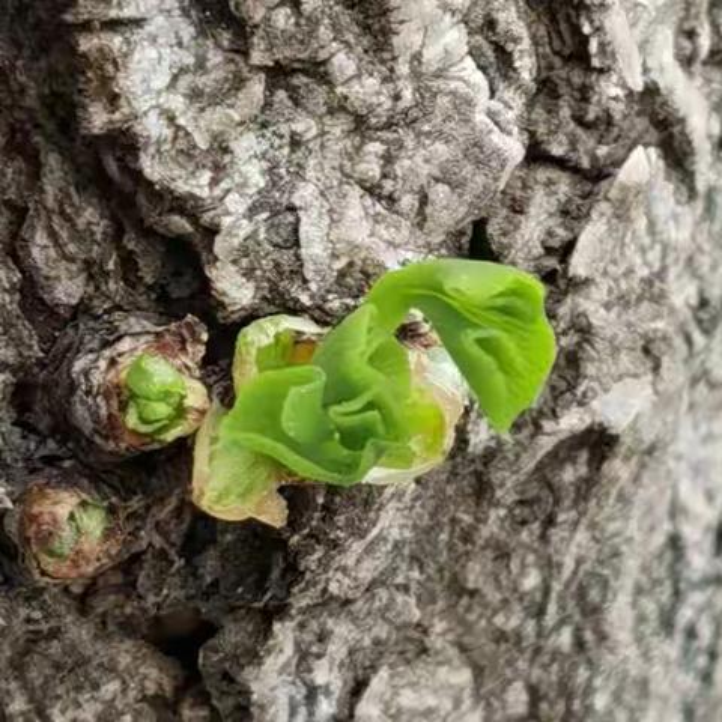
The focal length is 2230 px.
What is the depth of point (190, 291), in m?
0.137
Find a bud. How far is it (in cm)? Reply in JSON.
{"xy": [124, 384], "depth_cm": 12.9}
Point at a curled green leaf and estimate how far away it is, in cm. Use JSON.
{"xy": [479, 327], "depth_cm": 12.7}
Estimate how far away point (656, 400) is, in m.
0.161
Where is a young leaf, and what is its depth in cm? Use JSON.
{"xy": [161, 399], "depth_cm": 12.8}
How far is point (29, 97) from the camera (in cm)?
13.3
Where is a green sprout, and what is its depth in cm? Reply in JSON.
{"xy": [372, 387], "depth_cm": 12.4}
